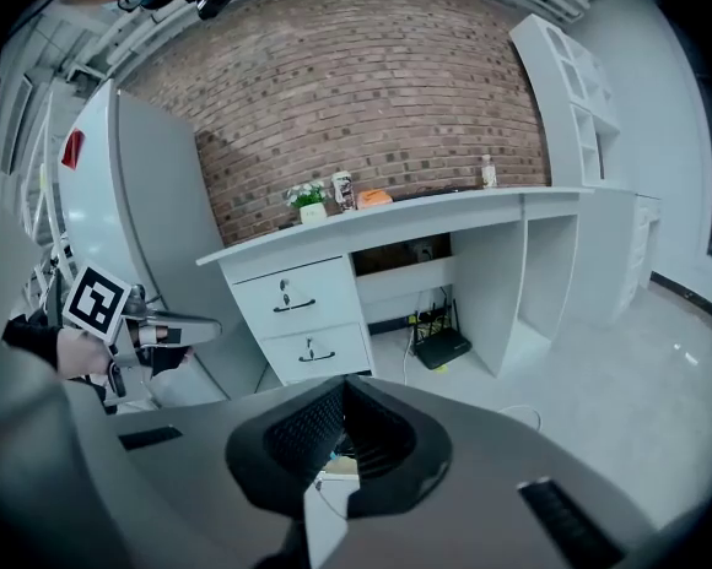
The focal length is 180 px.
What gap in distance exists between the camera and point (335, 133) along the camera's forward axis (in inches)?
29.54

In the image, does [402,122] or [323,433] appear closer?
[323,433]

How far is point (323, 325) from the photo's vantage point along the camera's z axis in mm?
480

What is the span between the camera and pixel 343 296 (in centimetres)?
45.1

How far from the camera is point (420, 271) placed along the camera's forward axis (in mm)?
881

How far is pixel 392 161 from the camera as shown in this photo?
0.820 metres

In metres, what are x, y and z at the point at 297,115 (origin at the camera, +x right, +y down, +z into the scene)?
(-0.277, -0.830, 0.699)

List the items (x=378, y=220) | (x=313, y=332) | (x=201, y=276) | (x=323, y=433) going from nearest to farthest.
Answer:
1. (x=323, y=433)
2. (x=378, y=220)
3. (x=313, y=332)
4. (x=201, y=276)

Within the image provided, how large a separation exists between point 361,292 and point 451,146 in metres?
0.914

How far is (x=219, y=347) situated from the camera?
66.7 centimetres

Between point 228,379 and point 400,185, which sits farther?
point 400,185

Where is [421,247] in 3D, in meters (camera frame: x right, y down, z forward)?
(0.366, -0.208, 0.997)

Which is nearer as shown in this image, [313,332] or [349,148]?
[313,332]

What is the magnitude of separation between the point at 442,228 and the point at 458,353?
0.682 meters

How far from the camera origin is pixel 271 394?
3.16 inches

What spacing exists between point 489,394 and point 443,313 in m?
0.535

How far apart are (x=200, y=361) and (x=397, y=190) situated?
115.3cm

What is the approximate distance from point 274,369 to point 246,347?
449 mm

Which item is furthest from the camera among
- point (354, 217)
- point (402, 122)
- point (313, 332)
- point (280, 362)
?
point (402, 122)

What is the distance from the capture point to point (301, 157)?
2.572 ft

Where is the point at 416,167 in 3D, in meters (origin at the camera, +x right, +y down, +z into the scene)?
(0.313, -0.596, 0.835)

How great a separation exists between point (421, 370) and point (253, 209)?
1171 mm

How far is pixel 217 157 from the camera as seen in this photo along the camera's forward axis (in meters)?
0.730
